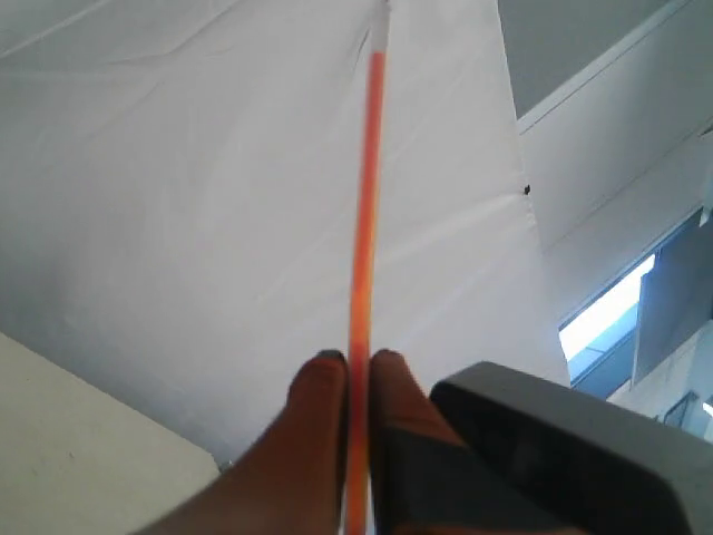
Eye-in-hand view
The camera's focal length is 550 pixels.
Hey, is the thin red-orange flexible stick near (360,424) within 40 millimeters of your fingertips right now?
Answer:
yes
